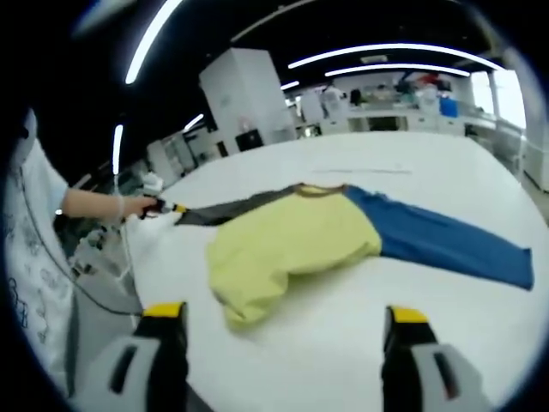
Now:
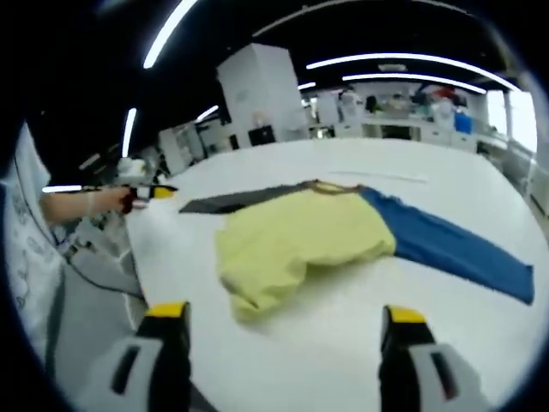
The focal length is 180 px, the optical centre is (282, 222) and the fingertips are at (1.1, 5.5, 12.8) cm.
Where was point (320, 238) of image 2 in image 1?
[305, 244]
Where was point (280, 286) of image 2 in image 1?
[265, 296]
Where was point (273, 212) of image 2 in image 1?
[260, 220]
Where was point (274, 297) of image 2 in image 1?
[260, 308]
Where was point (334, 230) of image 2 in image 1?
[319, 234]
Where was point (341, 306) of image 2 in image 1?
[328, 311]
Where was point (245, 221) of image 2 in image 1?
[234, 231]
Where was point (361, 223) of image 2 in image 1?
[346, 225]
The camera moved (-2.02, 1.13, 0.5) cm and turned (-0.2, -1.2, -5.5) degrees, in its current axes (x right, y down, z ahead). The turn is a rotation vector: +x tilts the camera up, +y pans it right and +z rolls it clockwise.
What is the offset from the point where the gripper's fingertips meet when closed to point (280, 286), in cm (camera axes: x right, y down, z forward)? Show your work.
In image 1: (265, 296)
Lens distortion: too large to triangulate
Estimated depth ≈ 17.9 cm
Right of the camera ≈ -0.3 cm
Down from the camera ≈ 6.6 cm
From the fingertips = (right, down, depth) - fingertips = (-0.3, 6.6, 17.9) - (1.1, 5.5, 12.8) = (-1.4, 1.1, 5.1) cm
Between the fingers? no
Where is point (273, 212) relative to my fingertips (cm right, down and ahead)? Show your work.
In image 1: (260, 220)
Lens distortion: small
Corrected for the turn = (260, 220) rotated by (0.2, 1.2, 5.5) degrees = (264, 217)
Disparity in x = 264 - 273 = -9 px, too small to triangulate
Estimated depth ≈ 37.7 cm
Right of the camera ≈ -2.1 cm
Down from the camera ≈ -2.1 cm
From the fingertips = (right, down, depth) - fingertips = (-2.1, -2.1, 37.7) - (1.1, 5.5, 12.8) = (-3.2, -7.6, 24.9) cm
Between the fingers? no
